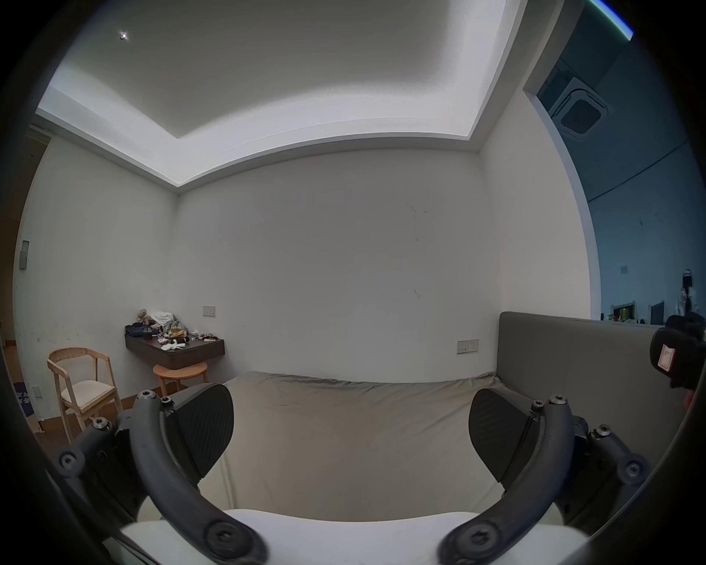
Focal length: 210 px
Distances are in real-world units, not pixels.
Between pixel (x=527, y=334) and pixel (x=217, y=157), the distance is 10 ft.
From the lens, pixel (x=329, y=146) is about 5 ft away.
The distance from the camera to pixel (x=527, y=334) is 3 ft.
